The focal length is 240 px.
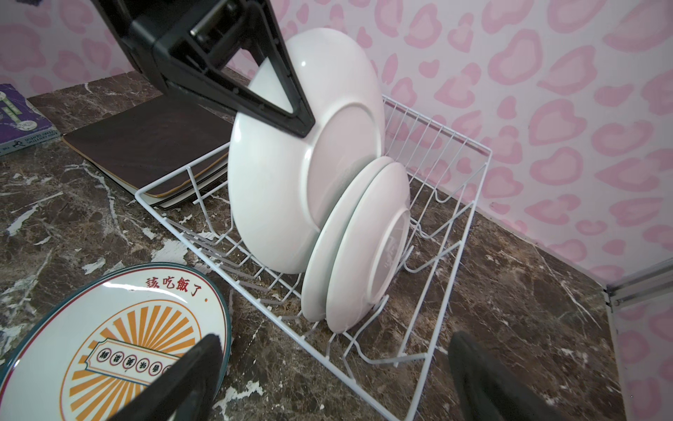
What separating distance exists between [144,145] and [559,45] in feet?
2.163

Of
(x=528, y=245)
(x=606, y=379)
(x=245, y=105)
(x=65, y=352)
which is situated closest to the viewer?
(x=245, y=105)

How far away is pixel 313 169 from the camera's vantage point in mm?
176

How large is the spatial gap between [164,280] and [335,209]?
25.4 cm

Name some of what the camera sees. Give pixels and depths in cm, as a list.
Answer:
- dish rack [435,126]: 49.9 cm
- largest white plate [277,189]: 16.0 cm

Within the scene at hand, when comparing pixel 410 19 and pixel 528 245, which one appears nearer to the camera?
pixel 410 19

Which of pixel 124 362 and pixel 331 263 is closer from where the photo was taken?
pixel 331 263

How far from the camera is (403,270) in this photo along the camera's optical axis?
0.390 metres

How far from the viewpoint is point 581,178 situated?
41.6cm

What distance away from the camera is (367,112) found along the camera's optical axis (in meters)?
0.210

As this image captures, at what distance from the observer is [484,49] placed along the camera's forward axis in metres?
0.393

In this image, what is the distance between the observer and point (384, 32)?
17.99 inches

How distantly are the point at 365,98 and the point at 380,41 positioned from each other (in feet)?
1.175

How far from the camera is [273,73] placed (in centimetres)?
14.4

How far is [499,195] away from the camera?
1.659 feet

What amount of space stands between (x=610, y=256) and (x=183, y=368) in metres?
0.700

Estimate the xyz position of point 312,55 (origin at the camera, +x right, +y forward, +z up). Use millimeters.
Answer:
(-15, 162, 101)

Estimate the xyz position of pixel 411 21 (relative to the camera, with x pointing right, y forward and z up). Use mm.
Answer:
(140, 426, 322)
